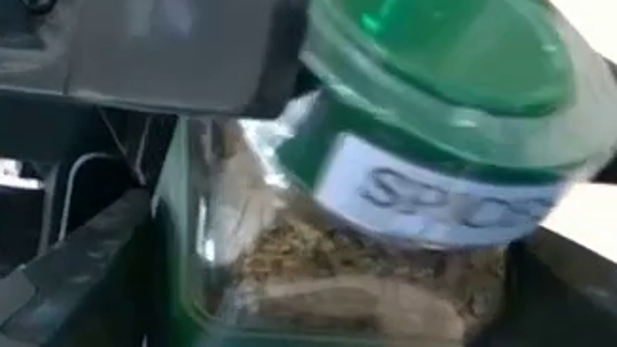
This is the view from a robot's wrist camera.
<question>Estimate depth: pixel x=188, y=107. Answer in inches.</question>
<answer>2.7 inches</answer>
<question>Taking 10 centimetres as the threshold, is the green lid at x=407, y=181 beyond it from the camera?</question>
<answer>no</answer>
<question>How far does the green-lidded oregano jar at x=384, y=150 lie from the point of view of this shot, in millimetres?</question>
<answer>62 millimetres</answer>
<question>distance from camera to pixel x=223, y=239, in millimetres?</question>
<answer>75 millimetres</answer>
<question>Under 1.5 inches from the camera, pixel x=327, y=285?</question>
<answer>no</answer>
